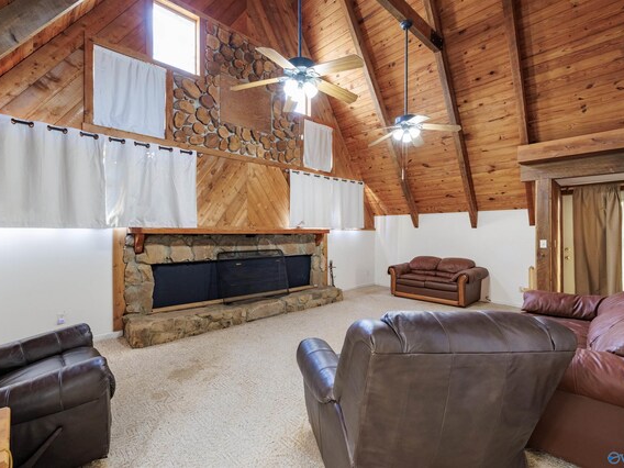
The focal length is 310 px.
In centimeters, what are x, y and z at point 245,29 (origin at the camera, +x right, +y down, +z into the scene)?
(-113, -344, 516)

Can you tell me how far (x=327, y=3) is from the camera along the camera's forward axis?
16.9ft

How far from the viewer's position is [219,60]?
15.8 feet

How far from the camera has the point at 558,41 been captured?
4.06 meters

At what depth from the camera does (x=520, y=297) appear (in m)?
5.83

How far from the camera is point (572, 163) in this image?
4379mm

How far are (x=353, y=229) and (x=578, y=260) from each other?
13.3 feet

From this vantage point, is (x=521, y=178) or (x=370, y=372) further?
(x=521, y=178)

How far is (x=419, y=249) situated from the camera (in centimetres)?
723

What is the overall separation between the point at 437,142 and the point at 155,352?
540 centimetres

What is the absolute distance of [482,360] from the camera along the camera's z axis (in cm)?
110

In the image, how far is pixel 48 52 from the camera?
333 cm

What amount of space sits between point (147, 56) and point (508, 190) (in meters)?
6.10

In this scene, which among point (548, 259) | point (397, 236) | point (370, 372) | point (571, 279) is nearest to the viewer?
point (370, 372)

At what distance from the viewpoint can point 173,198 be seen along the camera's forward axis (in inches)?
166

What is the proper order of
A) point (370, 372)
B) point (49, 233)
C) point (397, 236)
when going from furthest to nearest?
point (397, 236) → point (49, 233) → point (370, 372)

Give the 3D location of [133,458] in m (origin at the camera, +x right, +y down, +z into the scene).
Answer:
(-1.06, 1.33, 1.80)

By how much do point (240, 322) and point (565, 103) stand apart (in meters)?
5.45

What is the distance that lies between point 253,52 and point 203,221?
3.04m

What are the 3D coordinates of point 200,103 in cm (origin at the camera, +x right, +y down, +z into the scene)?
(-168, -196, 459)

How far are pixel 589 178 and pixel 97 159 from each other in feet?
23.2

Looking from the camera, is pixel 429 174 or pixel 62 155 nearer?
pixel 62 155

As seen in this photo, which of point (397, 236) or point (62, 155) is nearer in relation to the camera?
point (62, 155)
